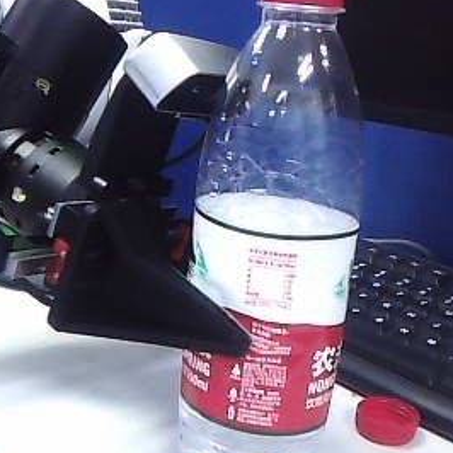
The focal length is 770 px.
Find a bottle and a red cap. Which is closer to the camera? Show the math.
Bottle: at (278, 239), depth: about 29.8 cm
Red cap: at (387, 421), depth: about 40.4 cm
Compare the depths: 29.8 < 40.4
Closer: bottle
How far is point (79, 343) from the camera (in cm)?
48.9
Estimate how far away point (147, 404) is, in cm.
42.2
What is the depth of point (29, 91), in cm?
37.8
